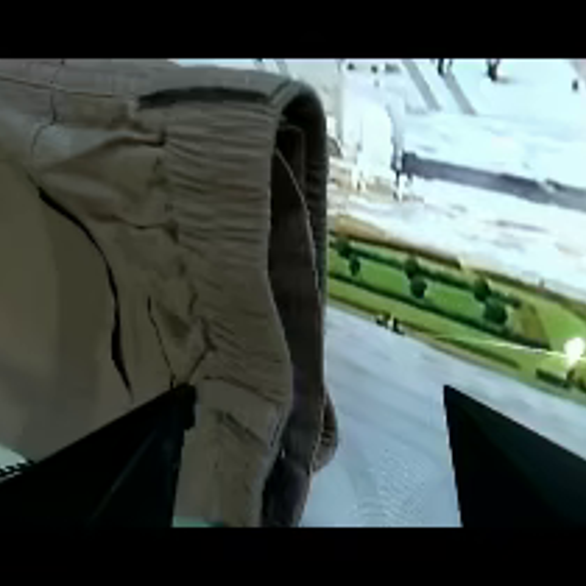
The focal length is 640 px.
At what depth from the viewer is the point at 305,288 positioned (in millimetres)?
203

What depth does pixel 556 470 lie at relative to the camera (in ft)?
0.383

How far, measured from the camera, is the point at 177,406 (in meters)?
0.147

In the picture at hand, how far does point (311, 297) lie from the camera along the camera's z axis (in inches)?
8.02

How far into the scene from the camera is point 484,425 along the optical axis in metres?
0.138

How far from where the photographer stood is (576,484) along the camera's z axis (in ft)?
0.366

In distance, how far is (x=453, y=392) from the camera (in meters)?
0.160
